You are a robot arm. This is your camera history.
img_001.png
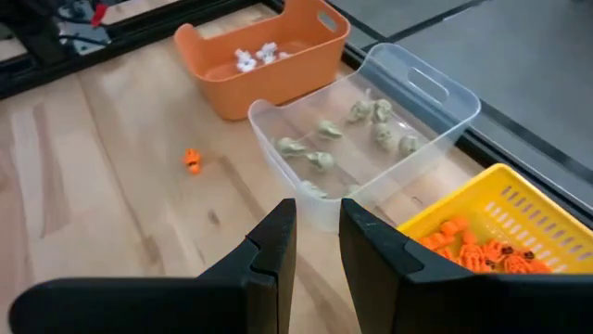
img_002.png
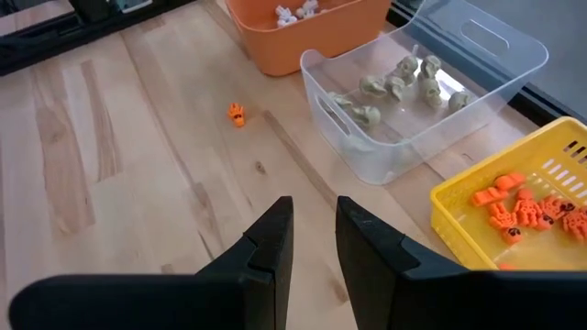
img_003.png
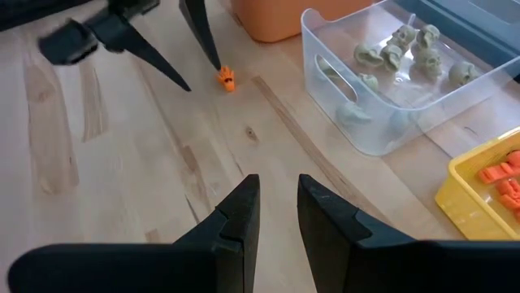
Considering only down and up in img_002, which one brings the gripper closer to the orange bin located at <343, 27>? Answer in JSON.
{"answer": "up"}
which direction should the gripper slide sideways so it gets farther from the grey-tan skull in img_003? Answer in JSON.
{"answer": "left"}
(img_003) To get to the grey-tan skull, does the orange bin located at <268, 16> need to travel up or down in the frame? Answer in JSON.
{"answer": "down"}
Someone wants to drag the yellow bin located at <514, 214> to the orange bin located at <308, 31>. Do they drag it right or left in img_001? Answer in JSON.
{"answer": "left"}
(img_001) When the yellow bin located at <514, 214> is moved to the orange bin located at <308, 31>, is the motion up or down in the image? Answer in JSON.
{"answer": "up"}
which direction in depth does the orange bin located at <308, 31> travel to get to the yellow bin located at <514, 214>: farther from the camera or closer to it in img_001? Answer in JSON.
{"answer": "closer"}
